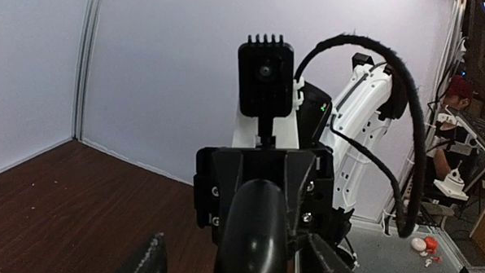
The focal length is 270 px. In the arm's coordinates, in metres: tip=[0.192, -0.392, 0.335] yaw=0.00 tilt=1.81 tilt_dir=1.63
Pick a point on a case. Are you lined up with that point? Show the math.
Case: at (259, 232)
Spot straight below the gripper: (234, 248)
Error right in the image ~ 0.004 m
Error up in the image ~ -0.008 m, ignoring height (the point only appears above the landing spot because of the viewpoint)
Image right, in the arm's axes = (cos(yaw), sin(yaw)) = (cos(0.00), sin(0.00)) = (1.000, 0.000)
Image up, in the arm's axes = (-sin(yaw), cos(yaw)) = (0.000, 1.000)
Move = error right * image right + error up * image up = 0.004 * (1.000, 0.000) + (-0.008) * (0.000, 1.000) = (0.004, -0.008) m
Goal = tip + move = (0.192, -0.392) + (0.004, -0.008) = (0.196, -0.400) m
Length of the move = sqrt(0.004**2 + (-0.008)**2) = 0.009 m
Lined up (within 0.02 m)? 0.009 < 0.02, so yes
